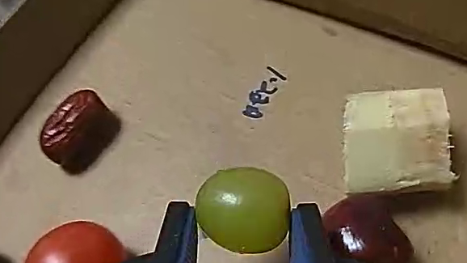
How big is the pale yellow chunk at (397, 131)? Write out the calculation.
Physical size ≈ 3.0 cm
Edges: (395, 90), (401, 193)
Apparent size = sqrt((401 - 395)^2 + (193 - 90)^2) = 103 px
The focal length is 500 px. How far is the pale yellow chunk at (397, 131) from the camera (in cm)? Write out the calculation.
Distance = focal length * physical size / apparent size = 500 * 3.0 / 103 = 14.6 cm
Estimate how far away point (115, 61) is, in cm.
21.4
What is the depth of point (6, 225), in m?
0.177
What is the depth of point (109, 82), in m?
0.207
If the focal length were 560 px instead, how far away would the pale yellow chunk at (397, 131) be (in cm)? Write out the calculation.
Distance = focal length * physical size / apparent size = 560 * 3.0 / 103 = 16.3 cm
